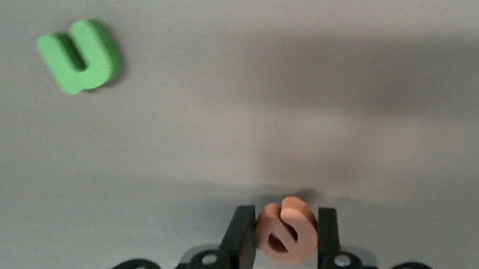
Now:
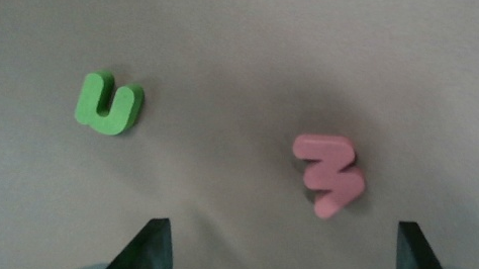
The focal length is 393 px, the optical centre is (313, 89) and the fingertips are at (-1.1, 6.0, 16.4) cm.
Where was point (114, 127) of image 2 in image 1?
[105, 69]
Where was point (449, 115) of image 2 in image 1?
out of view
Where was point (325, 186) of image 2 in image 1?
out of view
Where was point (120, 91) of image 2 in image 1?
[77, 31]
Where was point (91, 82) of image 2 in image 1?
[47, 47]
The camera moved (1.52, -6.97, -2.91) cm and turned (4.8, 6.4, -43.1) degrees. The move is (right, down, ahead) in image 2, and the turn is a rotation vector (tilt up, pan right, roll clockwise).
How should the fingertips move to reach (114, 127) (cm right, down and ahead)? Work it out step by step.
Same point in image 1: (105, 69)
Lens distortion: small
Corrected for the turn = (105, 69) rotated by (-4.8, -6.4, 43.1) degrees = (116, -60)
Disparity in y = -60 - 127 = -187 px
Pixels from centre = -60 - 89 = -149 px
Depth = (focal length · move down - pixels from centre · move ahead) / disparity = (393 · (-6.97) - (-149) · (-2.91)) / (-187) = (-2739.21 - 433.59) / (-187) = -3172.8 / (-187) = 17.0 cm
Right of the camera = (x - centre x) · depth / focal length = (114 - 313) · 17.0 / 393 = -8.6 cm
Down from the camera = (y - centre y) · depth / focal length = (127 - 89) · 17.0 / 393 = 1.6 cm
Offset = (right, down, depth) - fingertips = (-8.6, 1.6, 17.0) - (-1.1, 6.0, 16.4) = (-7.5, -4.4, 0.6) cm
Would closing now pinch that exact spot? no
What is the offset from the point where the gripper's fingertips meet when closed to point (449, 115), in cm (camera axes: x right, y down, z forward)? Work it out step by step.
Same point in image 1: out of view, so can't triangulate
Depth ≈ 16.3 cm
Right of the camera = (x - centre x) · depth / focal length = (449 - 313) · 16.3 / 393 = 5.6 cm
Down from the camera = (y - centre y) · depth / focal length = (115 - 89) · 16.3 / 393 = 1.1 cm
Offset = (right, down, depth) - fingertips = (5.6, 1.1, 16.3) - (-1.1, 6.0, 16.4) = (6.7, -4.9, -0.1) cm
Would closing now pinch that exact spot? no
